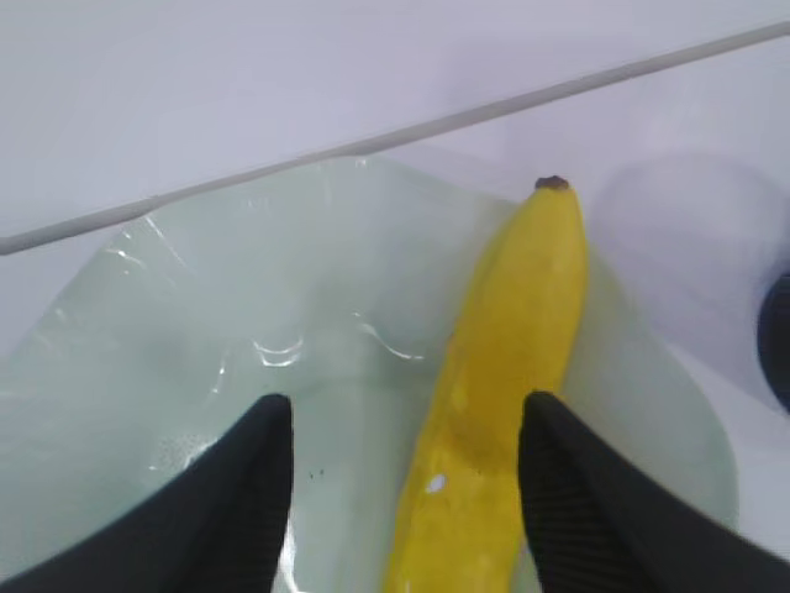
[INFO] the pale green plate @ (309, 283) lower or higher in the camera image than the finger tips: higher
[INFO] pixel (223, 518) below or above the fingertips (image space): below
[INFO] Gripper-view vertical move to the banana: down
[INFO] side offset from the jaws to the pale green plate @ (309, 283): left 3.3 centimetres
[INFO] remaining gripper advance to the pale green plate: 9.6 centimetres
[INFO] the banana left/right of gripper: right
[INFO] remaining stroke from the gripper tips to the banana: 3.5 centimetres
